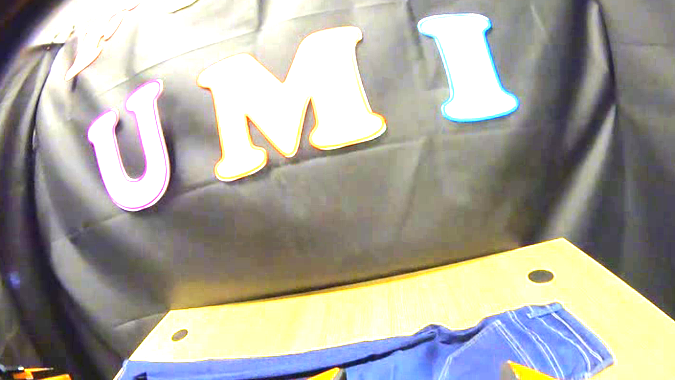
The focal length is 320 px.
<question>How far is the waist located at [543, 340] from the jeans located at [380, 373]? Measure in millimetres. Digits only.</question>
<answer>239</answer>
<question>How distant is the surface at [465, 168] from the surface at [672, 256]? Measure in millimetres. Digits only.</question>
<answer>647</answer>
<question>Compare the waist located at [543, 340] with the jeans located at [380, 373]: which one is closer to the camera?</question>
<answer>waist</answer>
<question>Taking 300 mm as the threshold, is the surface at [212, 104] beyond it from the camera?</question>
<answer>Yes.</answer>
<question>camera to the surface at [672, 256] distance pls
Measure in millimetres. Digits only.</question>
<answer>415</answer>
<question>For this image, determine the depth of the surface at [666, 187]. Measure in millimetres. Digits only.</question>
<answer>433</answer>
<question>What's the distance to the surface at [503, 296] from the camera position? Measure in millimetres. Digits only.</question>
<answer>475</answer>
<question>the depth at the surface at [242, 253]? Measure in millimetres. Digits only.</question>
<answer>669</answer>
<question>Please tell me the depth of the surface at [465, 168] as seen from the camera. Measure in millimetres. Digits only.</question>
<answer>598</answer>
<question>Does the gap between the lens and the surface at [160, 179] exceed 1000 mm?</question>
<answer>No.</answer>
